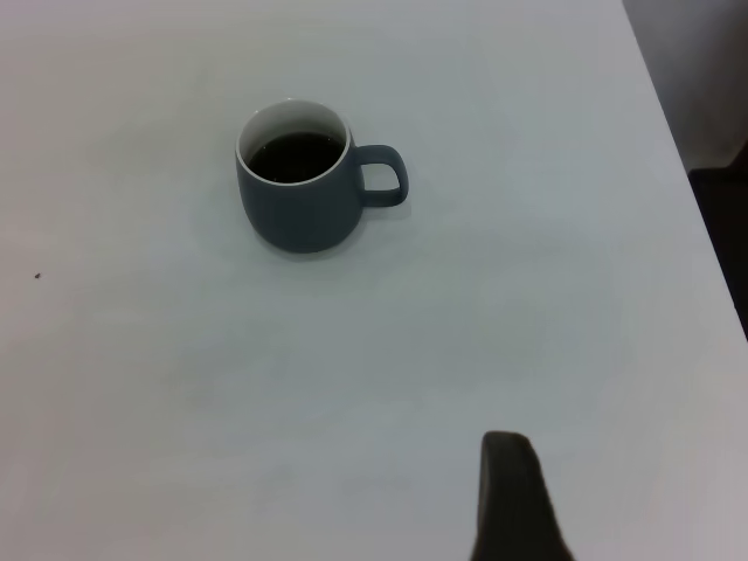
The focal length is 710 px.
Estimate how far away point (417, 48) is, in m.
0.685
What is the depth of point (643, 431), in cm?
49.4
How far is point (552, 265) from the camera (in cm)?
56.2
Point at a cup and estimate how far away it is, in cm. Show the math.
Pixel: (305, 216)
Endpoints: (271, 106), (352, 231)
Span in the image = sqrt((352 - 271)^2 + (231 - 106)^2) = 149 px
Physical span: about 11.7 cm
Distance from the camera = focal length * physical span / span in the image = 710 * 11.7 / 149 = 55.8 cm
